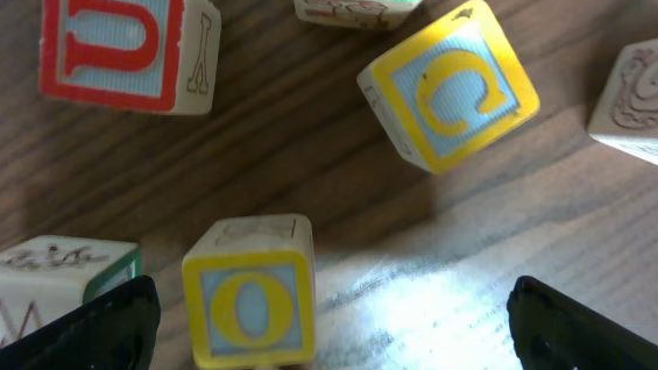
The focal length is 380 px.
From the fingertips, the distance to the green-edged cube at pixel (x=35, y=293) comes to 6.8 cm.
